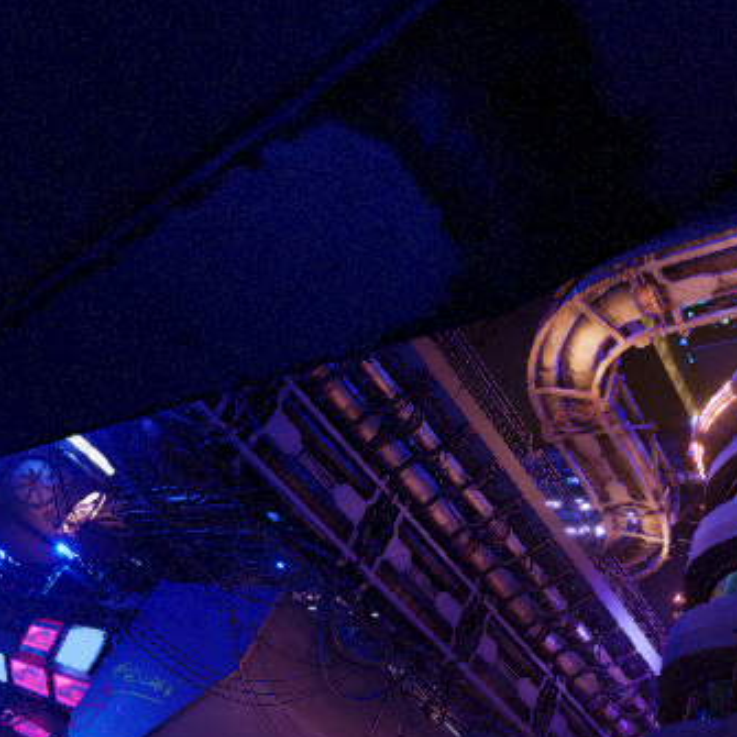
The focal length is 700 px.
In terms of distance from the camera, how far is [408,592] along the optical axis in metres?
19.5

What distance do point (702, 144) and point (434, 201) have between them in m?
0.13

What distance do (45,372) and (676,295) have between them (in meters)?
21.2

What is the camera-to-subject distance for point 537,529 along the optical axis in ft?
69.6

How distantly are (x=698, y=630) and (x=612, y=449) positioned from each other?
35.7ft

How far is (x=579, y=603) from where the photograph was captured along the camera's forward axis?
876 inches

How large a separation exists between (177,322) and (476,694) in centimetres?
2356

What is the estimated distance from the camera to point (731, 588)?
653 inches

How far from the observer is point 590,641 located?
2318 cm

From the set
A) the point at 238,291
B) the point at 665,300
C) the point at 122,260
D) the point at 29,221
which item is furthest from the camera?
the point at 665,300

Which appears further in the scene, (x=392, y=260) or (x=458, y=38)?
(x=392, y=260)

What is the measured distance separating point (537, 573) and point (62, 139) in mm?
23110

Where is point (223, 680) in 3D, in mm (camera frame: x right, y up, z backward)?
(-4050, -8716, -18289)

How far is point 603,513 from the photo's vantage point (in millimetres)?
27710

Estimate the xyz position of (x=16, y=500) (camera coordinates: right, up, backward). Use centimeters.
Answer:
(-2313, -880, -4462)

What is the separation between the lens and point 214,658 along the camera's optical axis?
19.2 m

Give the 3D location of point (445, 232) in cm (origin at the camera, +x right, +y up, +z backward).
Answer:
(4, 7, -41)

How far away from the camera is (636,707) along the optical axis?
995 inches

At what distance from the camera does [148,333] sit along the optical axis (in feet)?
2.05

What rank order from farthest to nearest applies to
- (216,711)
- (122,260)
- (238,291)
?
(216,711) > (122,260) > (238,291)

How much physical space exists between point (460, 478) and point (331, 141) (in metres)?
20.1

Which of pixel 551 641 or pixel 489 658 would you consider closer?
pixel 489 658

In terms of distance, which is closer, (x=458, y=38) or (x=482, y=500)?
(x=458, y=38)
